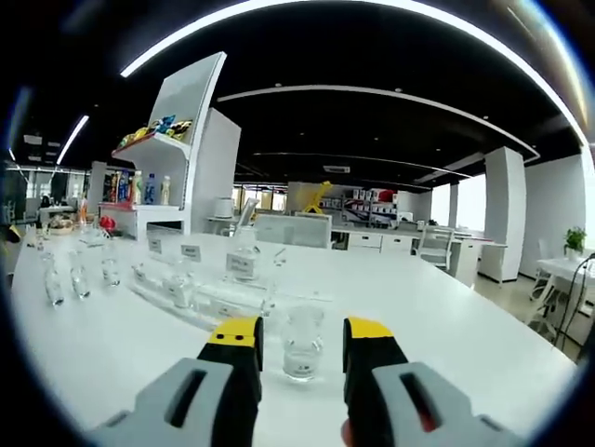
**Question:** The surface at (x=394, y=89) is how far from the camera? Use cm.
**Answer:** 194.5 centimeters

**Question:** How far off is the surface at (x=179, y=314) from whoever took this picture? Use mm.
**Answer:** 261 millimeters

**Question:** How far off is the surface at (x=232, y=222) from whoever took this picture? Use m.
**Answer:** 2.659 meters

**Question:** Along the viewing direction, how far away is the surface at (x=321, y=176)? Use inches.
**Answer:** 213.9 inches

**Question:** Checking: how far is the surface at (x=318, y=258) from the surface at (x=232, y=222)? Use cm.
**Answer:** 214.3 centimeters

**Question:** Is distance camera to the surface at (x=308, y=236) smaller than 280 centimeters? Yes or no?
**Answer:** yes

